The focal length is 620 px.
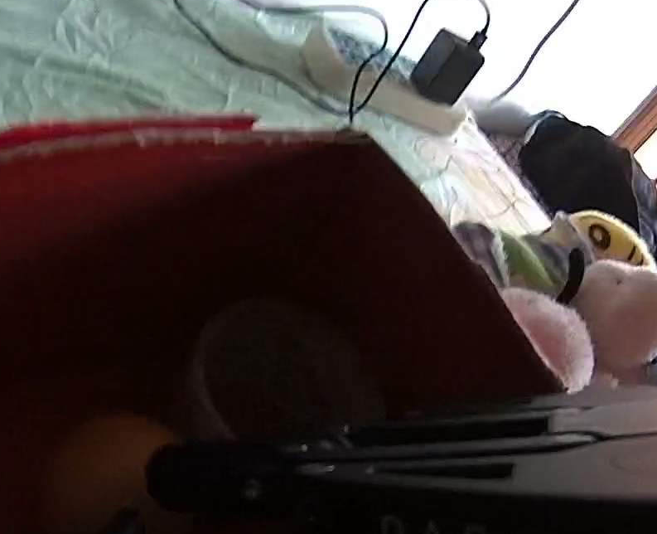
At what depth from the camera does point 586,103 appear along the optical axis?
1.263 m

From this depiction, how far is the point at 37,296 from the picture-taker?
0.192 meters

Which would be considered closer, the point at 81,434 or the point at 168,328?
the point at 81,434

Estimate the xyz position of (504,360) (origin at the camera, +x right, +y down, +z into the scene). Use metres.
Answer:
(0.064, 0.032, 0.214)

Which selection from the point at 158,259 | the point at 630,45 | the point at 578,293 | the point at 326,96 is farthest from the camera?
the point at 630,45

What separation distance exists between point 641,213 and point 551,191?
0.188 metres

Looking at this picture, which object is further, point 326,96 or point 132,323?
point 326,96

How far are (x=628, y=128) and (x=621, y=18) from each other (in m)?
0.464

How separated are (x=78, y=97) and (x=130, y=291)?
0.227 meters

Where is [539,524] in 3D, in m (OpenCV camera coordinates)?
(0.030, 0.034, 0.076)

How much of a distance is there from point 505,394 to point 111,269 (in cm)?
14.8

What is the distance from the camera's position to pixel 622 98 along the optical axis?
1.333m

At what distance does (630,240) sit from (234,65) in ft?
1.146

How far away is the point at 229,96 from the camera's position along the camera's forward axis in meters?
0.476

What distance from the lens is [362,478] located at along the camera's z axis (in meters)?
0.100

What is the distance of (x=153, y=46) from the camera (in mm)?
481

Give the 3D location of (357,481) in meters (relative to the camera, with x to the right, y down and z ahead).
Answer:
(0.005, 0.035, 0.097)

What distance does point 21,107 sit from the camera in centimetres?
35.6

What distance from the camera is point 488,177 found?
0.620 meters

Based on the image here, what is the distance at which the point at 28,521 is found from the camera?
0.648ft

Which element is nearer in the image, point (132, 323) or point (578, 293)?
point (132, 323)

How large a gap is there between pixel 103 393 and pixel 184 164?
11.5cm

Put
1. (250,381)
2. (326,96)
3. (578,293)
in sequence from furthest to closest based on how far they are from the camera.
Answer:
(326,96) > (578,293) > (250,381)
